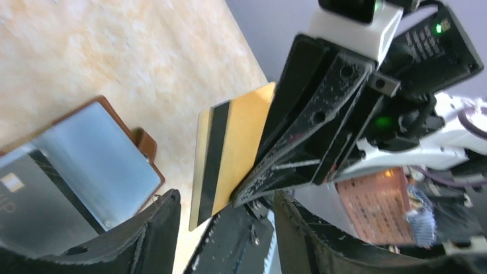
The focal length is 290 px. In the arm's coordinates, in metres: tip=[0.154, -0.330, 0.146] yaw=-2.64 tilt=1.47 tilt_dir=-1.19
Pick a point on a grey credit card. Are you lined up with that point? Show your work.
Grey credit card: at (24, 201)
Spot straight below the gripper: (205, 202)
Gap right in the picture ≈ -0.058 m
Gap up in the picture ≈ 0.011 m
Picture right, in the arm's axes = (cos(yaw), sin(yaw)) = (cos(-2.64), sin(-2.64)) = (-0.877, -0.481)
Picture up, in the arm's axes = (-sin(yaw), cos(yaw)) = (0.481, -0.877)
Move = gap right × picture right + gap up × picture up = -0.058 × (-0.877, -0.481) + 0.011 × (0.481, -0.877) = (0.056, 0.018) m
Goal = tip + move = (0.154, -0.330) + (0.056, 0.018) = (0.210, -0.312) m
Length of the move = √(0.056² + 0.018²) = 0.059 m
Lined up (within 0.02 m)? 0.059 ≥ 0.02, so no
